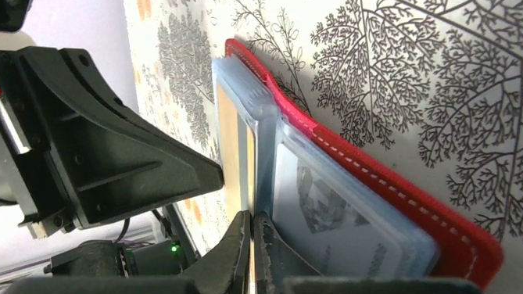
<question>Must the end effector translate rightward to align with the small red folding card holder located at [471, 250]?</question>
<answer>Yep</answer>
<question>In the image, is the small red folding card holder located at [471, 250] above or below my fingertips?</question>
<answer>Below</answer>
